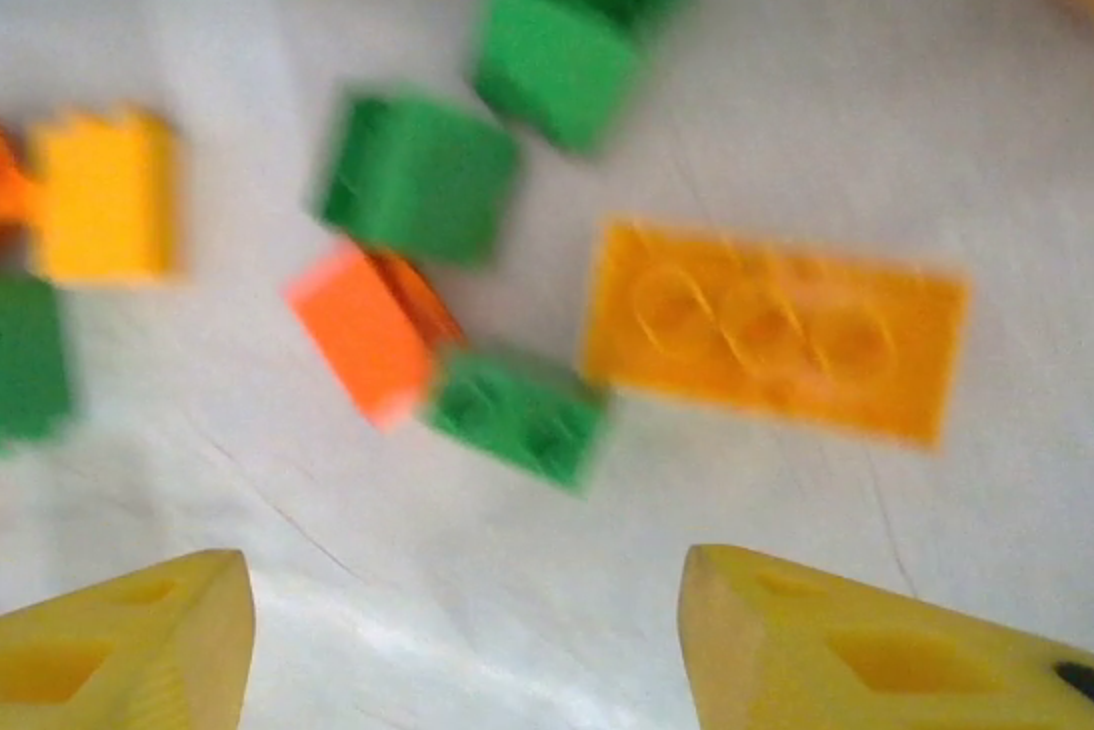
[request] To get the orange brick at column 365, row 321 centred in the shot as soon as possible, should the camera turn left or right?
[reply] Left
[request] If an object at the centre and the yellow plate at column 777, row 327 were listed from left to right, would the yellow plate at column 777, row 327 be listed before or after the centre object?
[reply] After
